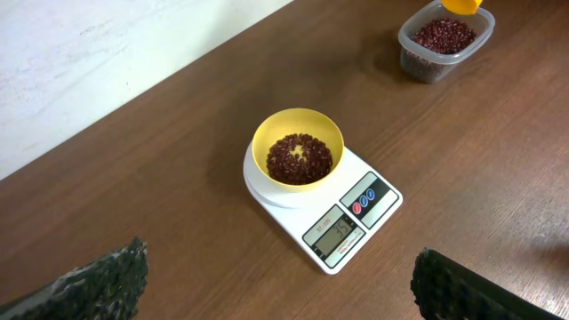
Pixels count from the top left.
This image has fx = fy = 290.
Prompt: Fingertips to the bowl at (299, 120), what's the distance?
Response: 0.337 metres

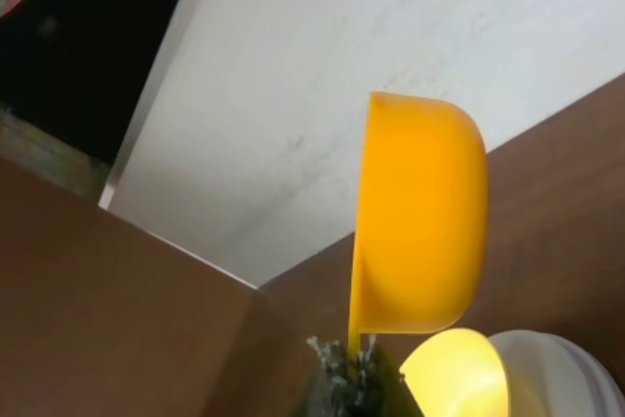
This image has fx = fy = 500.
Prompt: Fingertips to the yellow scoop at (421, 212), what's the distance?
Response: 0.034 metres

